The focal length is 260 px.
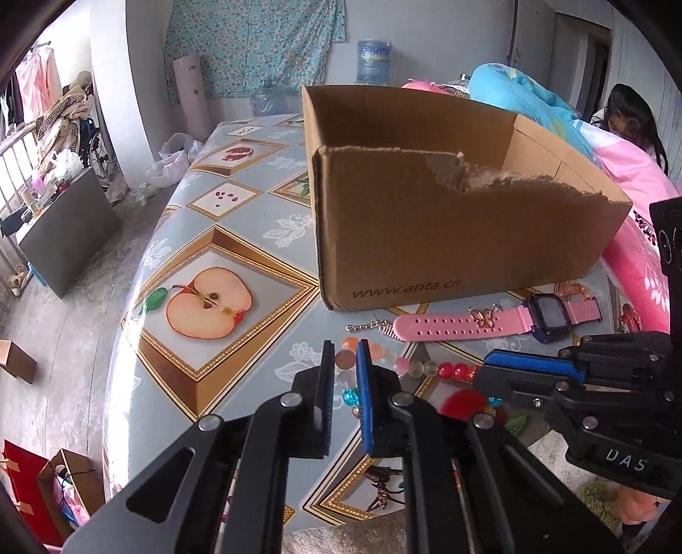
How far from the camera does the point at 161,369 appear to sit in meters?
0.136

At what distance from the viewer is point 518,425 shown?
12.2 centimetres

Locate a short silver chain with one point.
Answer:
[363, 327]

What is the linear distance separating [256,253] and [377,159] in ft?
0.478

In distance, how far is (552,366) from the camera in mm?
91

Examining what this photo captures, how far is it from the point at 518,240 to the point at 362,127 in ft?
0.720

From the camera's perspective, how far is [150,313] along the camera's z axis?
16.2cm

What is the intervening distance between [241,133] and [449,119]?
382mm

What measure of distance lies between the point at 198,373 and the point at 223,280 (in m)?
0.076

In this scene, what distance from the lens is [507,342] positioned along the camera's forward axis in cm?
16.0

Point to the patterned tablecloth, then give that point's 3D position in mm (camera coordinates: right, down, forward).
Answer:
(239, 212), at (-103, -75, 243)

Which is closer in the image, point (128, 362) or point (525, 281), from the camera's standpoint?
point (128, 362)

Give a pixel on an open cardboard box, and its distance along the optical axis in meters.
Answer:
(448,238), 0.130 meters

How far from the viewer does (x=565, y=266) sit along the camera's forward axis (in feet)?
0.571

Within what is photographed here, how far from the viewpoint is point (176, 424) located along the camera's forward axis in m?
0.117

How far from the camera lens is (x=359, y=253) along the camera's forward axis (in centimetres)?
13.2

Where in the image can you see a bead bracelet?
(411,366)

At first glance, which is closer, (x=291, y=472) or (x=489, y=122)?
(x=291, y=472)

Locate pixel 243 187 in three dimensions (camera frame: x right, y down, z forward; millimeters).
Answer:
(-115, -117, 277)

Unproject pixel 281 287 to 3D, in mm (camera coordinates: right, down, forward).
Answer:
(-44, 0, 188)

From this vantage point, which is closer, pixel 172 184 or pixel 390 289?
pixel 390 289
